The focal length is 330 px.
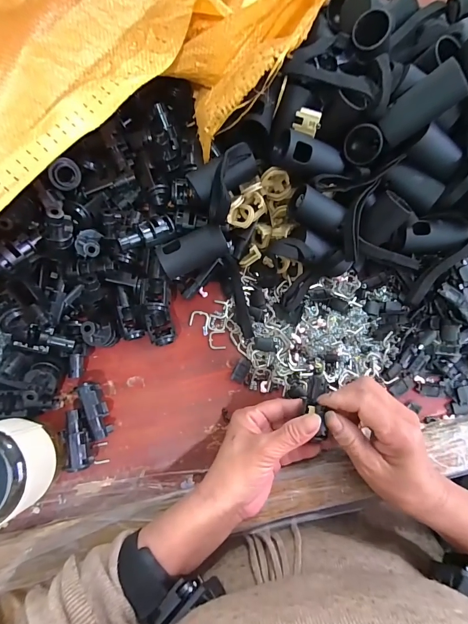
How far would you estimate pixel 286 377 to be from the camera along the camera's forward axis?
0.328 m

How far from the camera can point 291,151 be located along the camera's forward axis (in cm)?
28.0

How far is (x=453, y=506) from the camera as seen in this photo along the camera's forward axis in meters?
0.245

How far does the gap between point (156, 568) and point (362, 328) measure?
27.2 centimetres

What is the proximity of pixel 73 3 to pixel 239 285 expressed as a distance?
259 millimetres

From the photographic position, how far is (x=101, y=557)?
0.779 feet

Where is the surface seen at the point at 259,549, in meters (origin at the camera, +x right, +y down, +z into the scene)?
(0.021, 0.200, 0.268)

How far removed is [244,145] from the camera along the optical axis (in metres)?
0.286

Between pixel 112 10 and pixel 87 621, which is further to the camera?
pixel 112 10

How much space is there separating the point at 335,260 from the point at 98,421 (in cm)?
26.7

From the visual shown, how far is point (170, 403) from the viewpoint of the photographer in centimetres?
32.4

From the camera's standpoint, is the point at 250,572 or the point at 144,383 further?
the point at 144,383

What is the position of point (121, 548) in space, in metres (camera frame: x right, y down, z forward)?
(-0.085, 0.180, 0.241)

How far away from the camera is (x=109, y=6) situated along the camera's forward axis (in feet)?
0.895

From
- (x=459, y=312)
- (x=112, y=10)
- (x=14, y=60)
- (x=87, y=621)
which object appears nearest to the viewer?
(x=87, y=621)

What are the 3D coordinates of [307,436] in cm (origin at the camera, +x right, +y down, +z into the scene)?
(5.9, 10.0, 25.8)

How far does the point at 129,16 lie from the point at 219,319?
0.269 metres

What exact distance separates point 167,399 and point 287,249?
0.612 ft

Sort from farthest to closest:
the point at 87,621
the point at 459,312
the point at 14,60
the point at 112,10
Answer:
the point at 459,312 > the point at 112,10 > the point at 14,60 > the point at 87,621

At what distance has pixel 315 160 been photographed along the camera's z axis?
288mm

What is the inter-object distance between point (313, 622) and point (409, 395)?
22.5 cm

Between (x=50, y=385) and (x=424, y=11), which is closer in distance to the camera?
(x=50, y=385)

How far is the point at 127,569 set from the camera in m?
0.230
